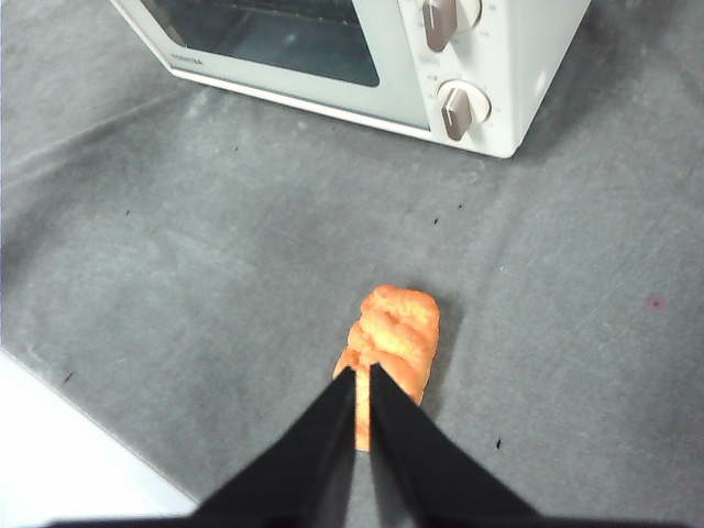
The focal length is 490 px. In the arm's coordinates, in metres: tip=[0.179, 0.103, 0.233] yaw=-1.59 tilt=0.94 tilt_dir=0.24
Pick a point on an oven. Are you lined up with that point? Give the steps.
Oven: at (441, 65)
Spot straight below the gripper: (473, 483)
Gap right in the picture ≈ 0.019 m, after correcting for the viewing angle (in raw pixels, the point is left of the landing spot)
Gap up in the picture ≈ 0.211 m
Picture right, in the arm's axes = (cos(yaw), sin(yaw)) = (cos(-1.59), sin(-1.59)) = (-0.019, -1.000)
Picture up, in the arm's axes = (-sin(yaw), cos(yaw)) = (1.000, -0.019)
Move = gap right × picture right + gap up × picture up = 0.019 × (-0.019, -1.000) + 0.211 × (1.000, -0.019) = (0.211, -0.023) m
New position = tip + move = (0.179, 0.103) + (0.211, -0.023) = (0.390, 0.080) m
Distance to move = √(0.211² + (-0.023)²) = 0.212 m
Lined up (within 0.02 m)? 0.212 ≥ 0.02, so no
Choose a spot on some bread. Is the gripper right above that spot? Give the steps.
Bread: at (393, 340)
Spot straight below the gripper: (473, 483)
Gap right in the picture ≈ -0.038 m
Gap up in the picture ≈ 0.080 m
Picture right, in the arm's axes = (cos(yaw), sin(yaw)) = (cos(-1.59), sin(-1.59)) = (-0.019, -1.000)
Picture up, in the arm's axes = (-sin(yaw), cos(yaw)) = (1.000, -0.019)
Move = gap right × picture right + gap up × picture up = -0.038 × (-0.019, -1.000) + 0.080 × (1.000, -0.019) = (0.081, 0.036) m
New position = tip + move = (0.179, 0.103) + (0.081, 0.036) = (0.260, 0.139) m
Distance to move = √(0.081² + 0.036²) = 0.089 m
Lined up (within 0.02 m)? 0.089 ≥ 0.02, so no
